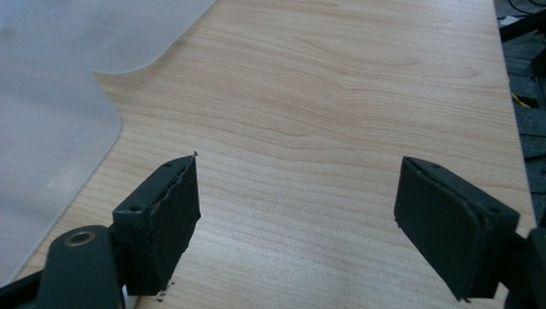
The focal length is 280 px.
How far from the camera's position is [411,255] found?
0.464 feet

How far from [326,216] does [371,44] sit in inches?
6.14

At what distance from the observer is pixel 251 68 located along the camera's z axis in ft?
0.715

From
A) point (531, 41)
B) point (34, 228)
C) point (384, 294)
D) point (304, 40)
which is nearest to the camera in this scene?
point (384, 294)

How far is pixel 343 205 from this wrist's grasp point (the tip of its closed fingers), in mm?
58

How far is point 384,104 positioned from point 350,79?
3.2cm

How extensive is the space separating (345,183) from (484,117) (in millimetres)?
111

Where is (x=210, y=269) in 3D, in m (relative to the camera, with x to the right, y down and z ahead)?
(-0.031, 0.058, 0.140)

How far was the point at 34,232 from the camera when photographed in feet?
0.497

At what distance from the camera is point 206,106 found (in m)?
0.198

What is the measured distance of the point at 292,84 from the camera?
0.208m

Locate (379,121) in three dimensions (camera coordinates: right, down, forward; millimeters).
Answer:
(72, -22, 188)

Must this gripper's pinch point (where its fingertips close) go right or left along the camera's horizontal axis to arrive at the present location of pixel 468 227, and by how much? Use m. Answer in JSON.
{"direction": "right", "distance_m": 0.038}

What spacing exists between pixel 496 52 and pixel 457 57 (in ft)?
0.111

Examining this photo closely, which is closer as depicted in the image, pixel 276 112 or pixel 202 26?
pixel 276 112

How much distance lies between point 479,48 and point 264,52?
174 mm

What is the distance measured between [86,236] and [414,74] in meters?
0.224

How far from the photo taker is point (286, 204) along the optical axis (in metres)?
0.158

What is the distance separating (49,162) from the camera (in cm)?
15.4

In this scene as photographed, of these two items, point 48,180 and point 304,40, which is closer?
point 48,180

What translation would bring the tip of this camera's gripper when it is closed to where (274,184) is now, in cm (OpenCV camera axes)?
(-0.7, 1.1, 5.2)

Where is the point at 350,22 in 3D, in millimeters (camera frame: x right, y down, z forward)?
(70, -117, 247)

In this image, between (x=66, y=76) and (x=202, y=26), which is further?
(x=202, y=26)

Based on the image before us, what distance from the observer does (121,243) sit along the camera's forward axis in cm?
6.5

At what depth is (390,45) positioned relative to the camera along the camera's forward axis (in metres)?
0.229

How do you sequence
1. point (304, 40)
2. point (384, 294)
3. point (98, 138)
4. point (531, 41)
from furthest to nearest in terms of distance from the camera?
point (531, 41) > point (304, 40) > point (98, 138) > point (384, 294)

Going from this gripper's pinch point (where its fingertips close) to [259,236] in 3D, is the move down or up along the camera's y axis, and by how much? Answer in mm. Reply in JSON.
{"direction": "down", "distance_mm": 37}
